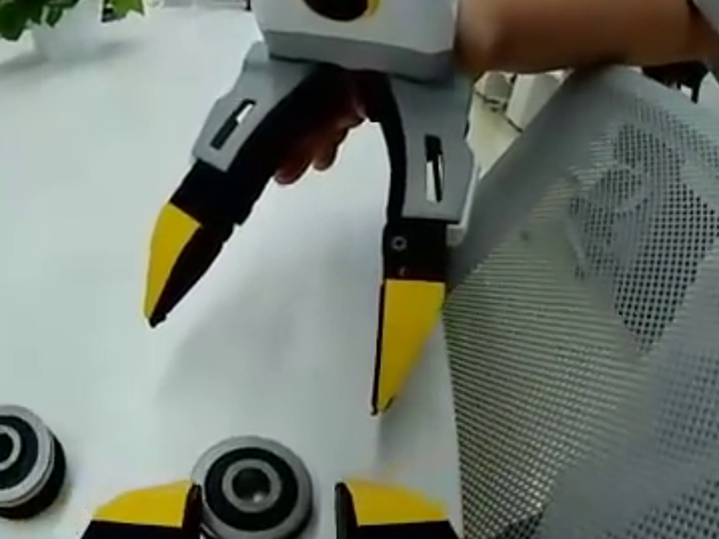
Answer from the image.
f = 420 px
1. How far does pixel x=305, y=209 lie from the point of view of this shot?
300 millimeters
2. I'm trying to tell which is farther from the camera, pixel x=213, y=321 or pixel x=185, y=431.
pixel x=213, y=321
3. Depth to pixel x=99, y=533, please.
66 millimeters
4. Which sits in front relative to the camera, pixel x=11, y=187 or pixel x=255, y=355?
pixel x=255, y=355
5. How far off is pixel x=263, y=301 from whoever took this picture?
217 millimeters
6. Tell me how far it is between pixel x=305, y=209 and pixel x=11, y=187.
235 millimeters
